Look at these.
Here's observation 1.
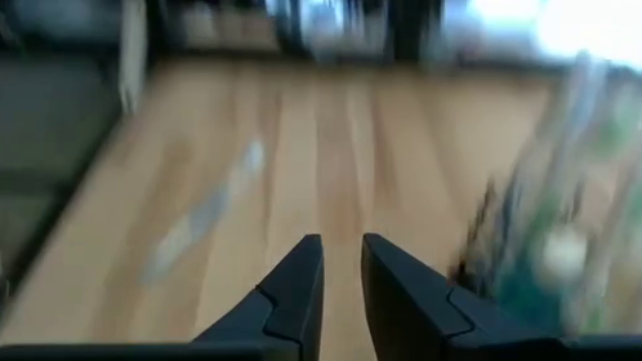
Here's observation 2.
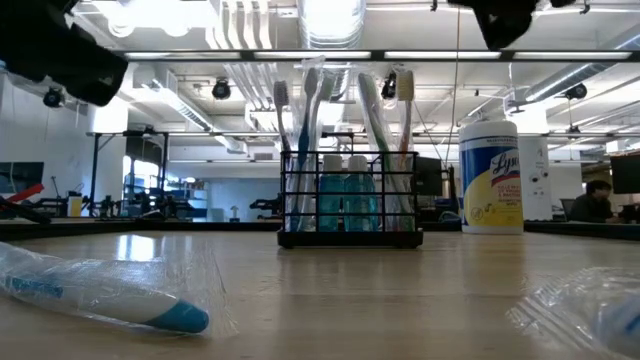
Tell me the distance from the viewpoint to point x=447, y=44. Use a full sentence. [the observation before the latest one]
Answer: The distance from the camera to point x=447, y=44 is 25.1 in.
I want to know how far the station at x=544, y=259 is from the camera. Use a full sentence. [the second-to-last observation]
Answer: The distance from the camera to the station at x=544, y=259 comes out to 9.4 in.
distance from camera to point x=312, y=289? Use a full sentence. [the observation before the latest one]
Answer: The distance from the camera to point x=312, y=289 comes out to 2.9 in.
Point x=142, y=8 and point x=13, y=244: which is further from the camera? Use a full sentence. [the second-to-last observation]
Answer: Comparing point x=13, y=244 and point x=142, y=8, the more distant object is point x=142, y=8.
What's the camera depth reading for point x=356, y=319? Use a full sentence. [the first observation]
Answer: The estimated depth of point x=356, y=319 from the camera is 12.3 in.
